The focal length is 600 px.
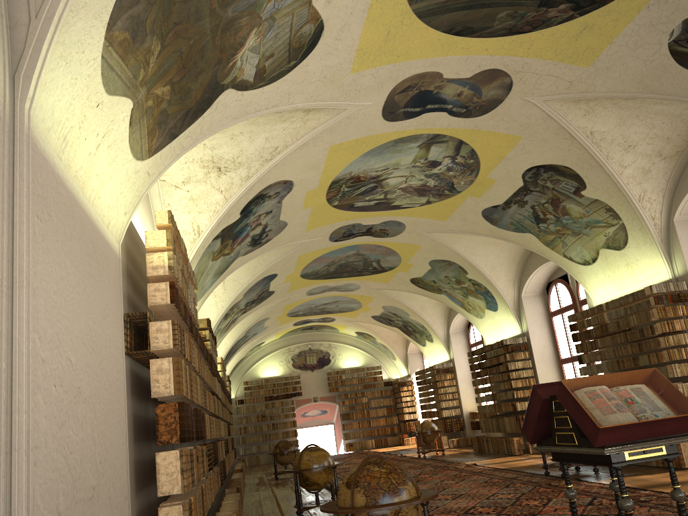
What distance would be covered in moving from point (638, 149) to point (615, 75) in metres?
2.80

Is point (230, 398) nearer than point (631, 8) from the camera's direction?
No

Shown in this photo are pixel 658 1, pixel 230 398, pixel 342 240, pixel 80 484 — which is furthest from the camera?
pixel 230 398

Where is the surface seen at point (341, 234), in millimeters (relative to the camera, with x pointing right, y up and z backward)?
(-73, 1117, -18607)

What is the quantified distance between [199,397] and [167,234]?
3.26 m

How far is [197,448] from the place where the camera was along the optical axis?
8.83 m

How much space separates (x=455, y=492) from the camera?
13005mm

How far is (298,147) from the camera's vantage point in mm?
11317

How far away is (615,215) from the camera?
46.0ft

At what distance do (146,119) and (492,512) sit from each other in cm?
825

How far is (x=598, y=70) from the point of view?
10.4 m

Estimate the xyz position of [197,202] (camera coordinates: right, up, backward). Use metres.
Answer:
(-2.78, 1.28, -11.33)

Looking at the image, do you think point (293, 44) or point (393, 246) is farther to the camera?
point (393, 246)

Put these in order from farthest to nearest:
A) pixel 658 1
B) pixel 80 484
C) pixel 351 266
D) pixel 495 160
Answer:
1. pixel 351 266
2. pixel 495 160
3. pixel 658 1
4. pixel 80 484

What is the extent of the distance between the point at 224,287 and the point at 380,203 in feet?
19.1

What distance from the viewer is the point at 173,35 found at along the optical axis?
233 inches

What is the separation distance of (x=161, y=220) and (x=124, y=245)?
2.20 feet

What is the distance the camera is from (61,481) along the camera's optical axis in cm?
418

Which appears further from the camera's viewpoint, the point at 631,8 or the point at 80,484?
the point at 631,8

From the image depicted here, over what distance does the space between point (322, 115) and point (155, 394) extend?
5.85 metres

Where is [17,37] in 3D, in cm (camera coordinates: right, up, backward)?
(-228, 162, -415)

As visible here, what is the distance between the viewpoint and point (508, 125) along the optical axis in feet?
40.7

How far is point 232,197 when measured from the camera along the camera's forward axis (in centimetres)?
1144
